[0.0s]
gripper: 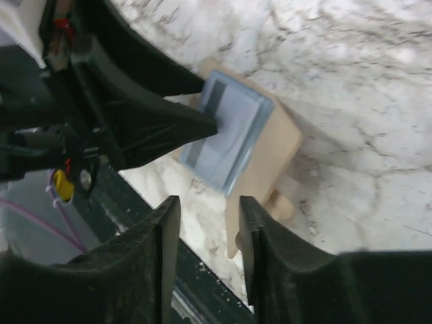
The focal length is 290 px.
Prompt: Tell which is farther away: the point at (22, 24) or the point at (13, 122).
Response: the point at (13, 122)

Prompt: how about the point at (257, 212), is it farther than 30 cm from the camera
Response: no

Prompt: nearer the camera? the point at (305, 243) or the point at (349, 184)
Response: the point at (305, 243)

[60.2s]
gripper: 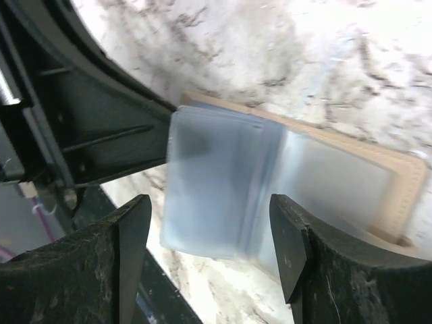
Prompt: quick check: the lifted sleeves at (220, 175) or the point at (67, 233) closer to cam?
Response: the lifted sleeves at (220, 175)

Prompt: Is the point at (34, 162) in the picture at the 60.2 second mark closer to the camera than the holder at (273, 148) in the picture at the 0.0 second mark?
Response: yes

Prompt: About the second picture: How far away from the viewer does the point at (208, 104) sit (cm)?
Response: 21 cm

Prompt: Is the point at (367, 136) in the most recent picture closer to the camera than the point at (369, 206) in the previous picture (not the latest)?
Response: yes

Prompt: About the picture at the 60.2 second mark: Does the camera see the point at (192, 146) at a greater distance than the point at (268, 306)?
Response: no

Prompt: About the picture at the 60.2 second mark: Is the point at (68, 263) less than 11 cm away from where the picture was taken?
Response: yes

